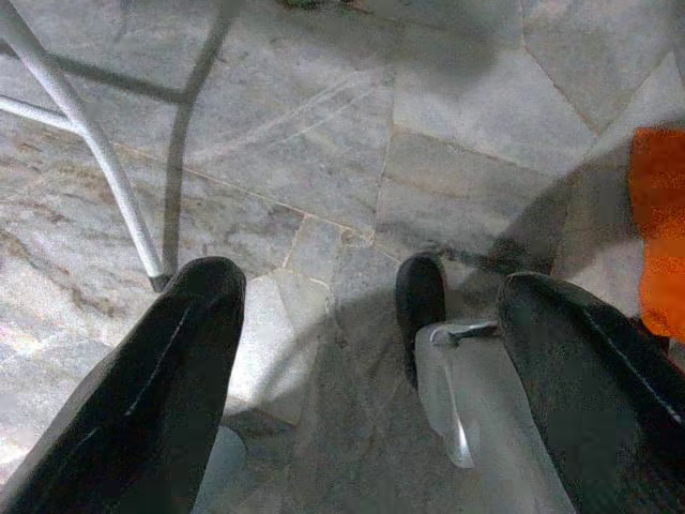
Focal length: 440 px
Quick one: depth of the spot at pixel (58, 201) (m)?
0.660 m.

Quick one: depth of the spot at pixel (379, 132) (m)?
0.620 m.

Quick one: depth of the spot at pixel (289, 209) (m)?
0.632 m.

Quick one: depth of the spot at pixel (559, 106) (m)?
0.605 m.

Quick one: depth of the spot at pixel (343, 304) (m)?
0.631 m.

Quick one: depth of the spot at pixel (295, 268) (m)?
0.635 m.

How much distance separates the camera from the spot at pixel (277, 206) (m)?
About 0.633 m.

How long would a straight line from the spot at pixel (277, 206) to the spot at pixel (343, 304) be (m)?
The distance is about 0.173 m.

